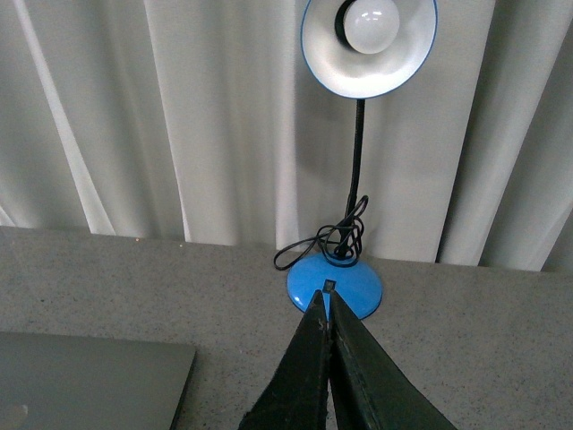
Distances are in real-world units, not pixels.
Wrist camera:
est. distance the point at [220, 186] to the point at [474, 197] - 38.0 centimetres
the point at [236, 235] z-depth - 61.4 centimetres
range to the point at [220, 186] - 55.4 centimetres
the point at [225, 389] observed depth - 39.0 centimetres
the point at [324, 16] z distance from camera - 31.9 centimetres
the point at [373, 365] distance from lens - 7.1 centimetres
